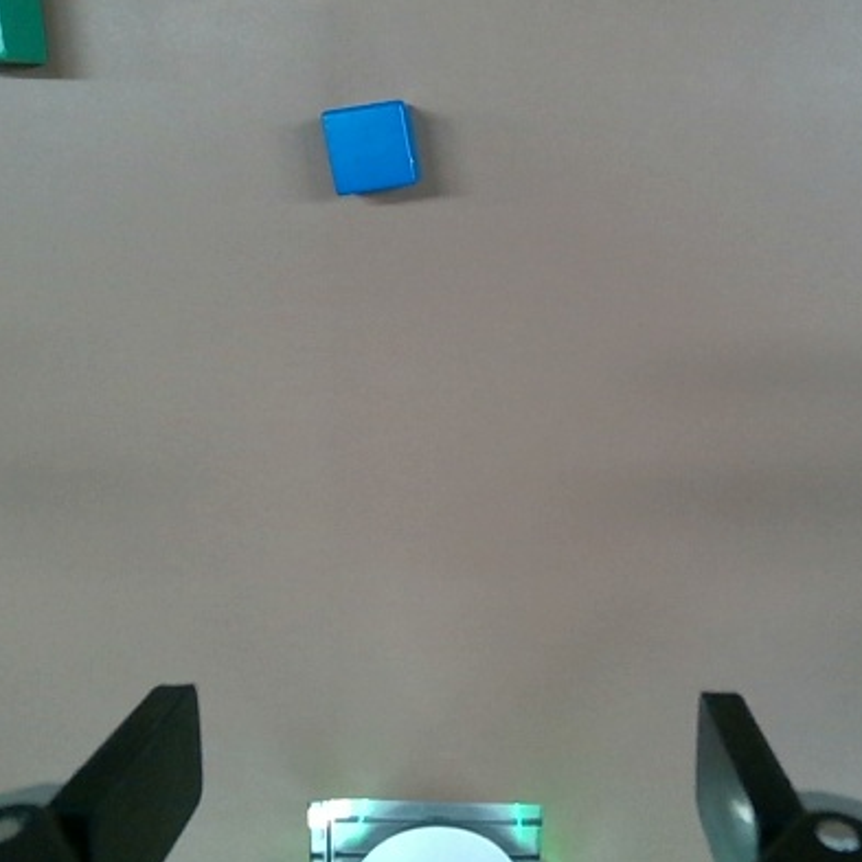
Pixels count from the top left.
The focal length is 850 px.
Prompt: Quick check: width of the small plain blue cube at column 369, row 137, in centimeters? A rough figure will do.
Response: about 5 cm

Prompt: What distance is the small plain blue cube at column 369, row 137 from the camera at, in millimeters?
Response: about 507 mm

